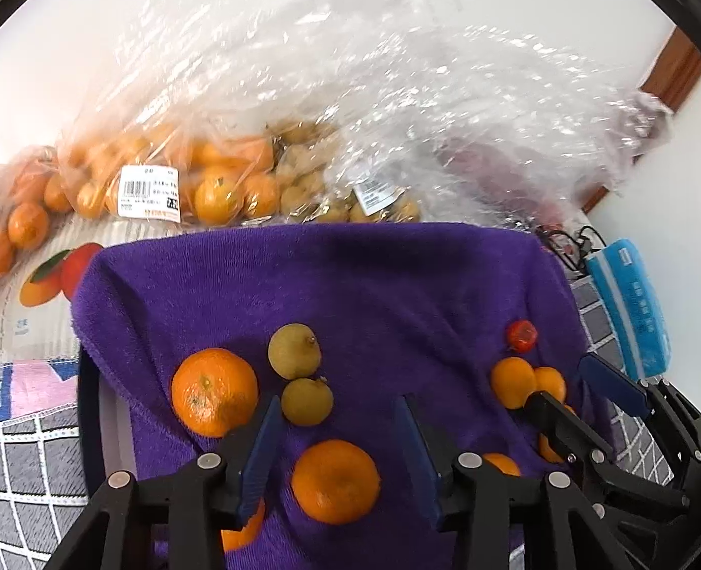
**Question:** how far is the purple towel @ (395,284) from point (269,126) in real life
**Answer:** 14.7 centimeters.

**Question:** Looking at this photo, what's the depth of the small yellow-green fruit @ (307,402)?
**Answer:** 13.7 centimeters.

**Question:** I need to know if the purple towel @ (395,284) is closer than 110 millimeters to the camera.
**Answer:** No.

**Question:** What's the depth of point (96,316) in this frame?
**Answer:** 11.7 centimeters.

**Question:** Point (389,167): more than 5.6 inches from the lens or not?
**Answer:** Yes.

